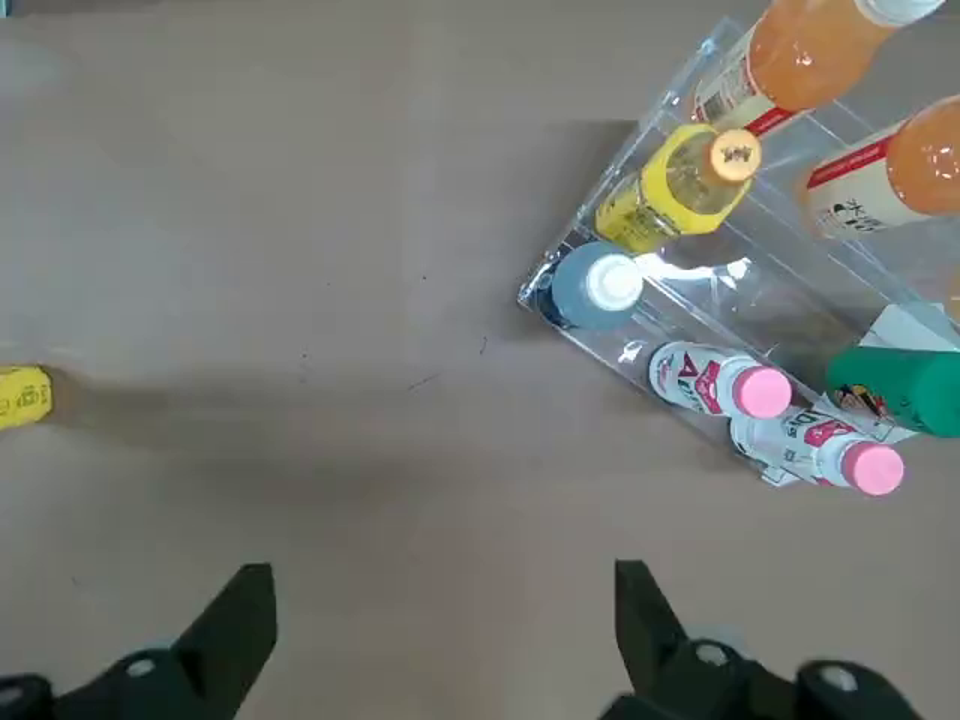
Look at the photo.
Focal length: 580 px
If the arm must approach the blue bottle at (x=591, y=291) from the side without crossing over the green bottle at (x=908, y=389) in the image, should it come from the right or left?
left
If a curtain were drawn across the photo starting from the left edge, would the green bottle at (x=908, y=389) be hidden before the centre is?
no
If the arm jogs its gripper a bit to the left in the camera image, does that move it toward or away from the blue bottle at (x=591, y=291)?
away from
